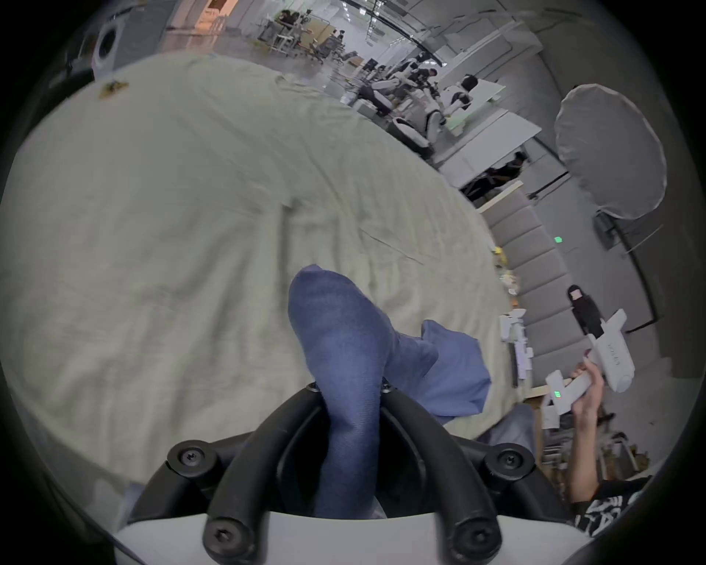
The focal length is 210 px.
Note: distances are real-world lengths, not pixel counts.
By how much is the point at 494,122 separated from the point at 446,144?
3.475ft

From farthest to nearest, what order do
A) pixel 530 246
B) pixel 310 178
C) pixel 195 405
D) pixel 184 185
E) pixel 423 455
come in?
pixel 530 246 → pixel 310 178 → pixel 184 185 → pixel 195 405 → pixel 423 455

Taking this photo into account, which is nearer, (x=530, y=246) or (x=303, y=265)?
(x=303, y=265)

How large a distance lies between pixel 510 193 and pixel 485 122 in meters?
2.724

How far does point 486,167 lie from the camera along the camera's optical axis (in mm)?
2132

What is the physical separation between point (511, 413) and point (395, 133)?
9.804ft

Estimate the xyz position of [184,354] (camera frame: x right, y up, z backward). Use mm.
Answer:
(-124, -52, -115)

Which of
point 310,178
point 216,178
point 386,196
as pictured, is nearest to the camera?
point 216,178

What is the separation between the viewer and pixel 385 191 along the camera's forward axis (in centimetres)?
41.2

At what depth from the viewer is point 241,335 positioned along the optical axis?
0.149m

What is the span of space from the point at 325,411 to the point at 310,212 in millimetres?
228

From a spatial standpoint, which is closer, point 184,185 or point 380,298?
point 184,185

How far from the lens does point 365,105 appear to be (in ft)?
7.588

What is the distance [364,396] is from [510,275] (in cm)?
108.0

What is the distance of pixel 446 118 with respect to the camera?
1.995 m

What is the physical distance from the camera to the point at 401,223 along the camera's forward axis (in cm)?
39.0

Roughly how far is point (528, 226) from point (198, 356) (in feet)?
4.631

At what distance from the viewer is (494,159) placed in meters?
2.035

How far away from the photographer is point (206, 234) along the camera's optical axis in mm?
160

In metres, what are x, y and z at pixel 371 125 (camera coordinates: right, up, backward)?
(0.068, 0.589, -0.635)

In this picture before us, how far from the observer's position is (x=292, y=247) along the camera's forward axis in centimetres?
21.3

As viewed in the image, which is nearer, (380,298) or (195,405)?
(195,405)

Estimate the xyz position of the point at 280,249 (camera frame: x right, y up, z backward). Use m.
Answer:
(-0.074, 0.035, -0.203)
